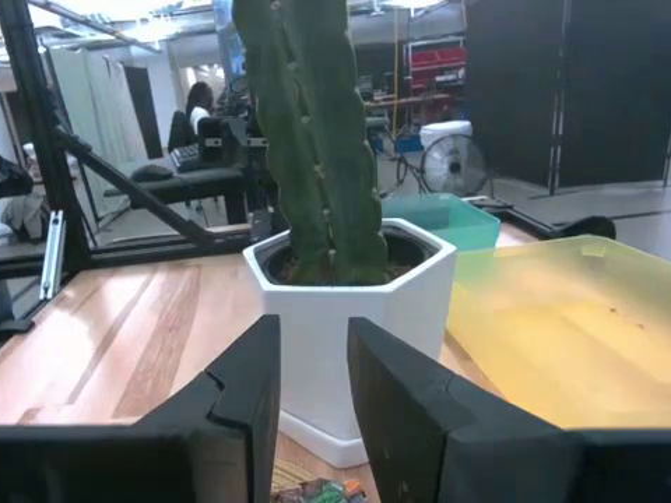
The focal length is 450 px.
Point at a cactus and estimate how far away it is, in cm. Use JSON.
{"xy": [292, 30], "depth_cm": 25.2}
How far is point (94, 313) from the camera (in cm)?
59.8
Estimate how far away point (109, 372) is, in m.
0.453
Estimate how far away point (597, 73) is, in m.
3.346
